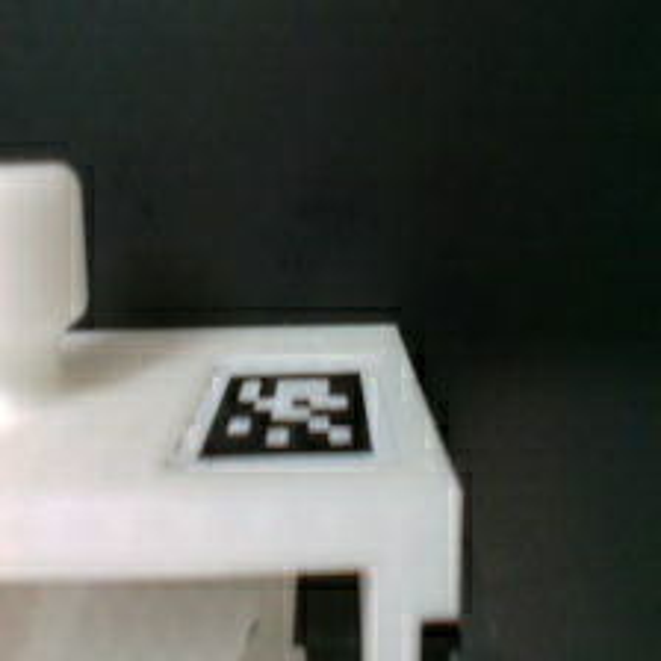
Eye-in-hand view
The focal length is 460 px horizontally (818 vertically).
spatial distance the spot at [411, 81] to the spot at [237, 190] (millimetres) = 40
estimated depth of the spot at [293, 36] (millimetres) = 98
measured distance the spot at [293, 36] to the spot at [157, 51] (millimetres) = 29
